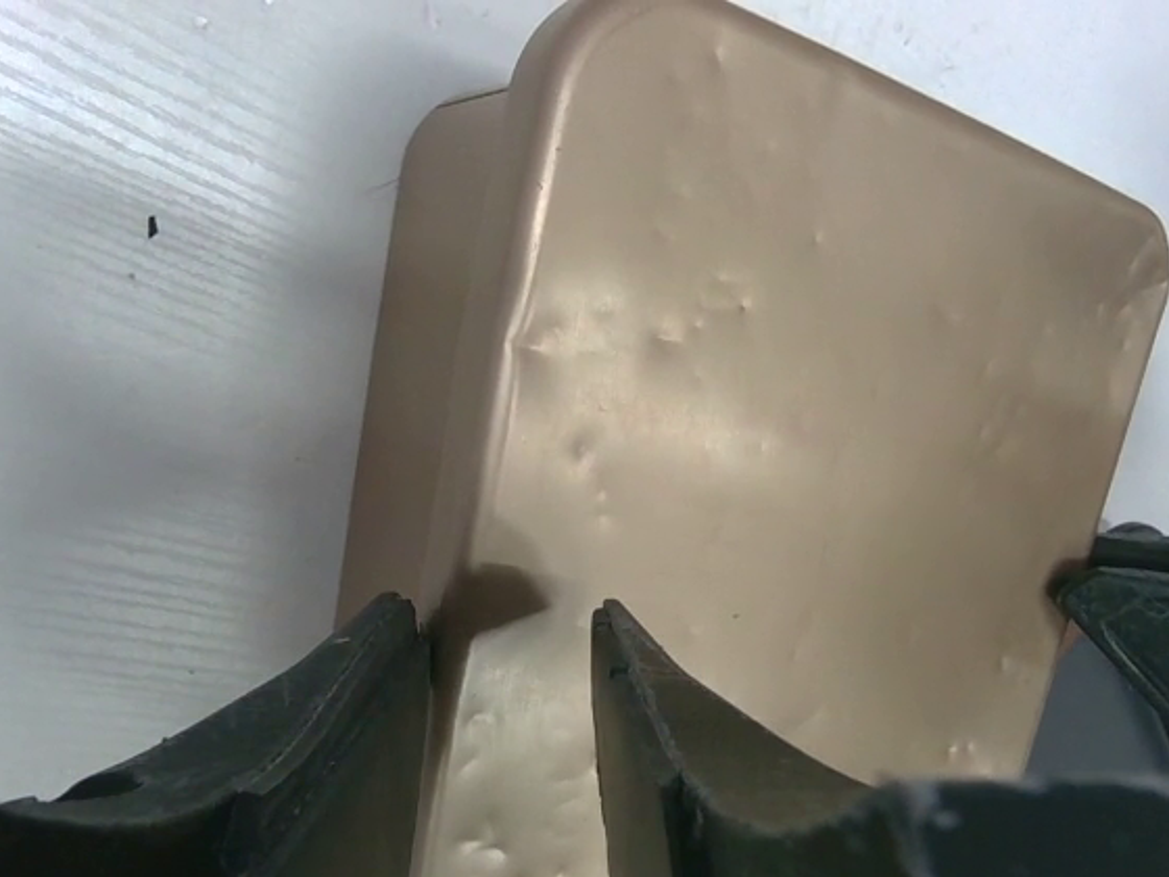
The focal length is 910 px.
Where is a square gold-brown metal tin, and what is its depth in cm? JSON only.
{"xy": [769, 314], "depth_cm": 16.0}
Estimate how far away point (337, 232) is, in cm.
20.0
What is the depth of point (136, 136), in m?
0.176
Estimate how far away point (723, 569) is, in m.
0.170
